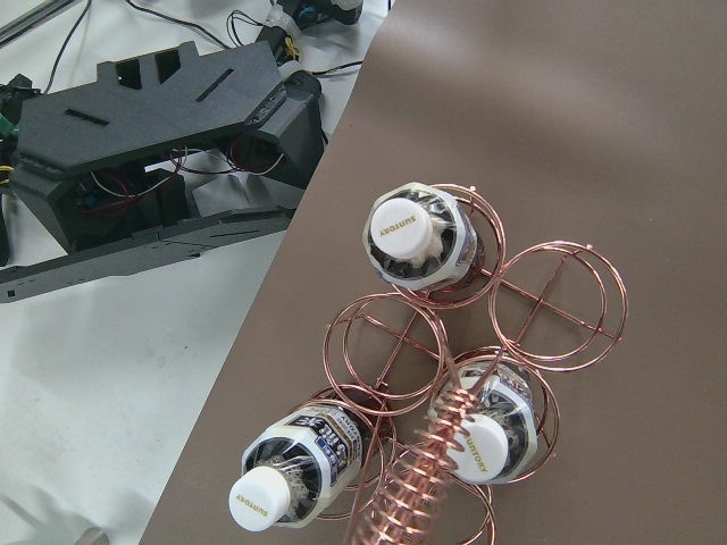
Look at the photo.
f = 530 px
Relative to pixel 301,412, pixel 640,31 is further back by 9 centimetres.
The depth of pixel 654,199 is 45 centimetres.
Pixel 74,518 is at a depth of 65 centimetres.
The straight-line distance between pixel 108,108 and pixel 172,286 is 22 centimetres.
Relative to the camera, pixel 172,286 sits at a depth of 63 centimetres.
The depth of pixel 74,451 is 66 centimetres.
